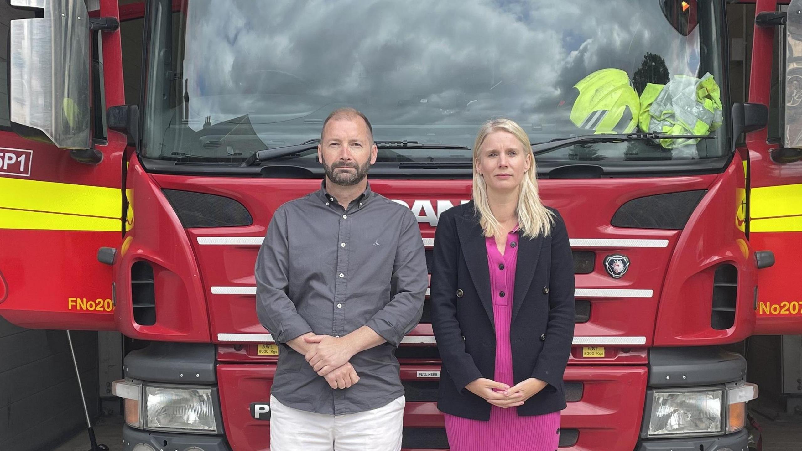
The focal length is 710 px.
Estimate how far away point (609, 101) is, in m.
2.83
